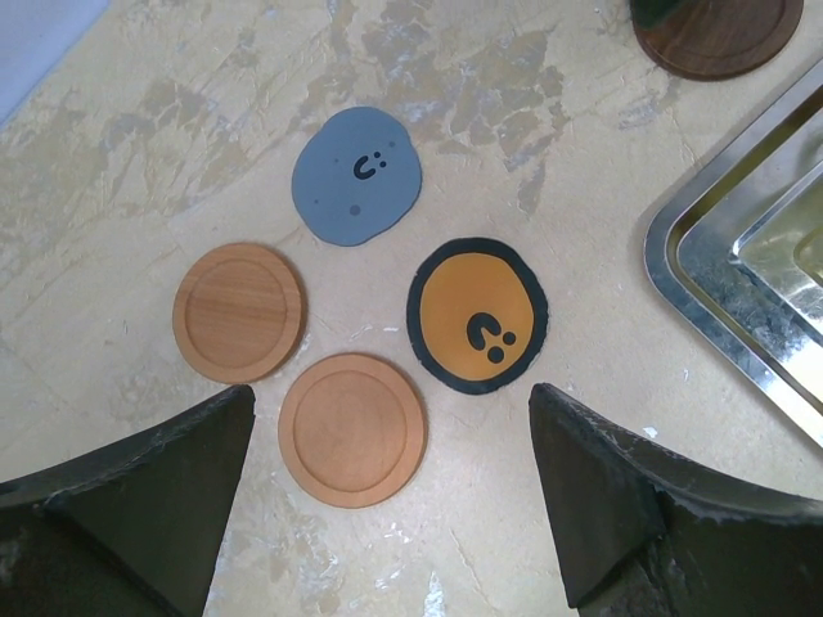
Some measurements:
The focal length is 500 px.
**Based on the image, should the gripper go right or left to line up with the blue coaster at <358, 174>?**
left

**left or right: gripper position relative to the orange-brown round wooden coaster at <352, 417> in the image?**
right

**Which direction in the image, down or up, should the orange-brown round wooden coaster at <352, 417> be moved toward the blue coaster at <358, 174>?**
up

